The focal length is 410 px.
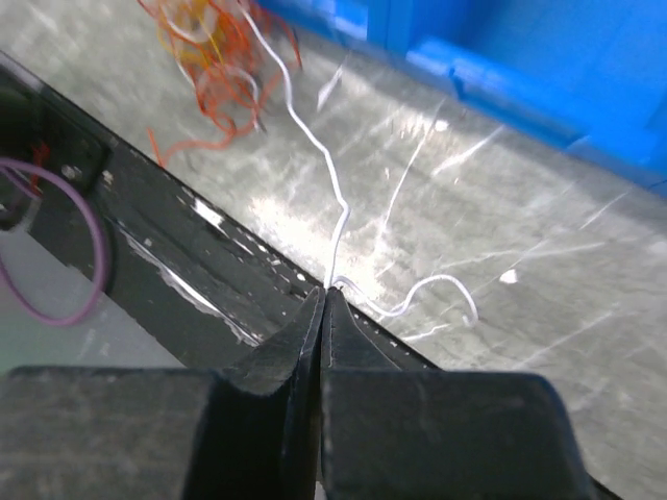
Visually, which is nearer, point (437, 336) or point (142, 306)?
point (437, 336)

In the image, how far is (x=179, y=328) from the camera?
1.067ft

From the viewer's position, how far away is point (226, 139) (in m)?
0.321

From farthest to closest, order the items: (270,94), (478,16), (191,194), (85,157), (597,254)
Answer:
(85,157), (191,194), (270,94), (478,16), (597,254)

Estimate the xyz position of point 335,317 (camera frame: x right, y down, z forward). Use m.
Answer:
(-0.002, 0.019, 0.112)

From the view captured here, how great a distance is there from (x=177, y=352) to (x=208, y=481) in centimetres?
32.2

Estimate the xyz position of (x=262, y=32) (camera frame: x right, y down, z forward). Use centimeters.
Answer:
(-6.1, -16.5, 31.2)

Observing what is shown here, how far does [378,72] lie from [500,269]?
155 mm

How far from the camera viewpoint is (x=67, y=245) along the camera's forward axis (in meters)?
0.368

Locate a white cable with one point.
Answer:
[311, 136]

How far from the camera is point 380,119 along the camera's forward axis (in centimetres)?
28.0

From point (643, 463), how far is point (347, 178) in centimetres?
24.3

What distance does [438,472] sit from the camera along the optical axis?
29mm

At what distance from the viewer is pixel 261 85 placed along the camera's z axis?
0.312 meters

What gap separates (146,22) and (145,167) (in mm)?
127

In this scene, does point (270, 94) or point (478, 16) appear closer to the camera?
point (478, 16)

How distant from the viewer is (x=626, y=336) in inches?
9.07

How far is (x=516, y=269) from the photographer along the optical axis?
25.0 cm
